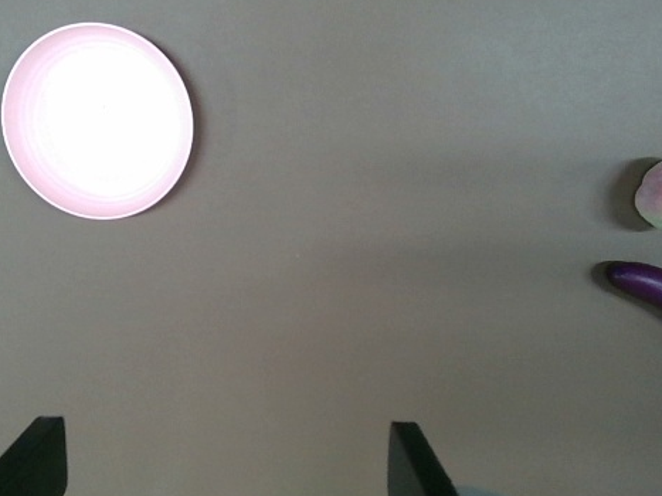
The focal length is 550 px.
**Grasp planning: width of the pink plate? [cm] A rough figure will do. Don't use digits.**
Twenty centimetres

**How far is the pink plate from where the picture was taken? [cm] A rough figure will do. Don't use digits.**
Fifty-eight centimetres

